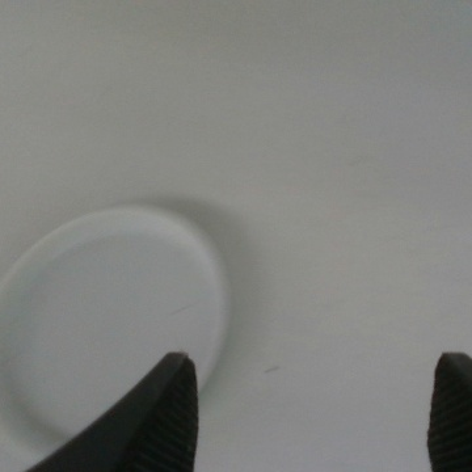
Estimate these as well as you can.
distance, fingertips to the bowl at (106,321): 37.3cm.
